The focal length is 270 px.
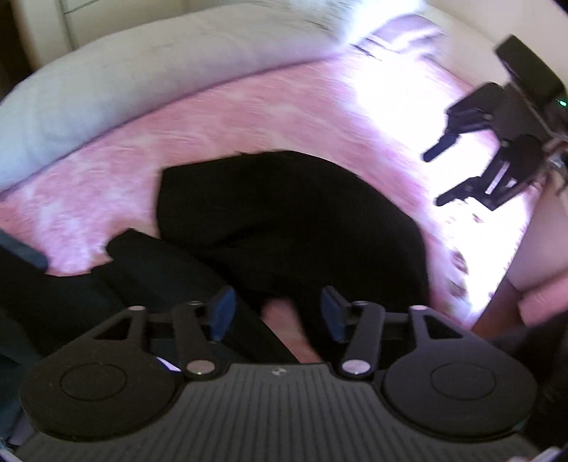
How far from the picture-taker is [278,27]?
25.47 inches

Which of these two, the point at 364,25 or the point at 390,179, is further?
the point at 364,25

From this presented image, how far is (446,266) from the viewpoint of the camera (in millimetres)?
412

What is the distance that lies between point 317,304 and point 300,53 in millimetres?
771

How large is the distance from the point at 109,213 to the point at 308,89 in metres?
0.577

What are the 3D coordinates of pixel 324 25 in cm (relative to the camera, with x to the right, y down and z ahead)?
(14.7, -75.7, 71.4)

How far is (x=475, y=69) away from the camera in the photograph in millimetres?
795

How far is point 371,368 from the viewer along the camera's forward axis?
6.1 centimetres

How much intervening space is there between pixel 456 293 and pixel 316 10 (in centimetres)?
98.4

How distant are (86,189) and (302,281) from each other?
484 millimetres

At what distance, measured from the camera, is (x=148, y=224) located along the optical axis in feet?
1.349

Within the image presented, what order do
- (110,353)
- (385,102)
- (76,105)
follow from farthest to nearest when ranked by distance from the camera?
(385,102), (76,105), (110,353)

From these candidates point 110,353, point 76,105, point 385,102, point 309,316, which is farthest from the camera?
point 385,102

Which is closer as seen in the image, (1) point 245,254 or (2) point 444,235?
(1) point 245,254

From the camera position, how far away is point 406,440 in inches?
1.43

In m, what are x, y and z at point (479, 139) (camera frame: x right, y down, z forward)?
(0.647, -0.320, 0.649)

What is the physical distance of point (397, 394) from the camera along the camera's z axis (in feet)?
0.161

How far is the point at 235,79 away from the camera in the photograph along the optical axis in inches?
25.22

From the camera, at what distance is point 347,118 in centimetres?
59.1

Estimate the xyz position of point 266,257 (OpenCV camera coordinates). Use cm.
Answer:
(-2.3, 2.7, 34.6)

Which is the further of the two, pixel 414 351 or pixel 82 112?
pixel 82 112

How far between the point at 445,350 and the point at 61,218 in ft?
2.019
